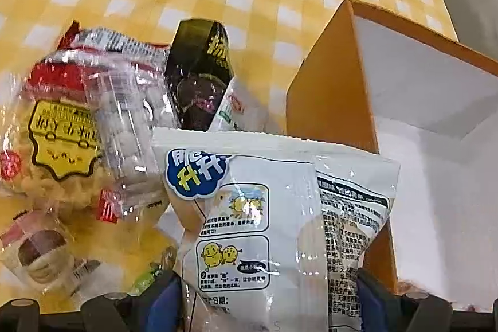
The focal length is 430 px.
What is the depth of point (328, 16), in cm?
45.5
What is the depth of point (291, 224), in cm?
13.4
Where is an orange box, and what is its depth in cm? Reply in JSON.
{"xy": [325, 79], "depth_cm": 28.8}
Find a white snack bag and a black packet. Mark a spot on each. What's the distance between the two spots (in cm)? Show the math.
White snack bag: pixel (274, 246), depth ≈ 13.1 cm
Black packet: pixel (200, 69), depth ≈ 30.8 cm
Difference in the image plane ≈ 11.3 cm
Depth difference = 30.8 − 13.1 = 17.7 cm
Distance = √(difference in the image plane² + depth difference²) = √(11.3² + 17.7²) = 21.0 cm
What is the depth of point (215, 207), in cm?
13.9
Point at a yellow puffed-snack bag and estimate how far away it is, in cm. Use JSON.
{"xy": [50, 149], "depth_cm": 23.6}
